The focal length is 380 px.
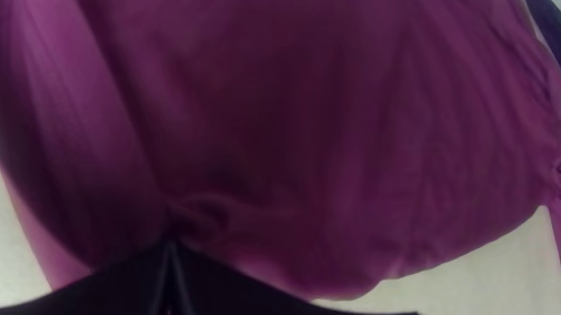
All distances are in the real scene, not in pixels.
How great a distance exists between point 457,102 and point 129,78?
0.201m

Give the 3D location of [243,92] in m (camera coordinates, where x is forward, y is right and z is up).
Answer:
(0.149, -0.014, 0.025)

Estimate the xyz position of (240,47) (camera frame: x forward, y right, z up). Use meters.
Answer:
(0.155, -0.015, 0.046)

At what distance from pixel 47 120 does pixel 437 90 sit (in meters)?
0.211

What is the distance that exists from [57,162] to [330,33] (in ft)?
0.460

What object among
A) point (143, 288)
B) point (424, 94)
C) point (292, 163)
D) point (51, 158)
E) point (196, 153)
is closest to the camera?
point (143, 288)

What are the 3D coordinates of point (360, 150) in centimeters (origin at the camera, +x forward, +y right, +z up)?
(17.2, 3.7, 0.3)

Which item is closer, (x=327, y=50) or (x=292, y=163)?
(x=292, y=163)

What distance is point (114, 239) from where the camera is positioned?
0.110 meters

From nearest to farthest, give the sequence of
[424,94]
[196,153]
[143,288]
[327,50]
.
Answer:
[143,288]
[196,153]
[327,50]
[424,94]

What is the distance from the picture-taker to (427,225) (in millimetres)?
187

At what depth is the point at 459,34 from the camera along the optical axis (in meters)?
0.265

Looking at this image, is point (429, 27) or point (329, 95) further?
point (429, 27)

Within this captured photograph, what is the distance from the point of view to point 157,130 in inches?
4.94

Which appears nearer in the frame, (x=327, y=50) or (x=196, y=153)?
(x=196, y=153)

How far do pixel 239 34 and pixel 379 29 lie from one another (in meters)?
0.094

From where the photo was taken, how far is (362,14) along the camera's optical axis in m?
0.205

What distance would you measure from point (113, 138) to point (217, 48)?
5.8cm

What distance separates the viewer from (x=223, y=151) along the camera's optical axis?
136 mm

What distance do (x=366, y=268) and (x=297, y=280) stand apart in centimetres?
3.6

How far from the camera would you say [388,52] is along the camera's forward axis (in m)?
0.206

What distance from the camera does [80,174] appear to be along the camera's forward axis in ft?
0.357

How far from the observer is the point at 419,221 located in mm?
184
